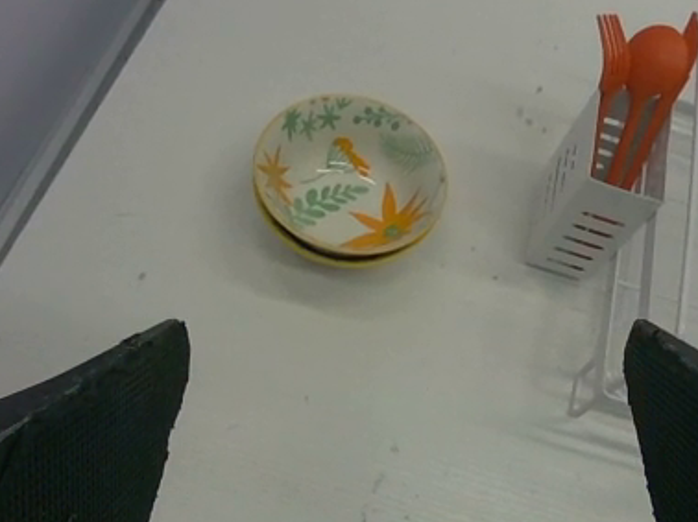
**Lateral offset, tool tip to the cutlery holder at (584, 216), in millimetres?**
100 mm to the right

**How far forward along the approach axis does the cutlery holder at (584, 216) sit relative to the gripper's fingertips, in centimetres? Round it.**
approx. 23 cm

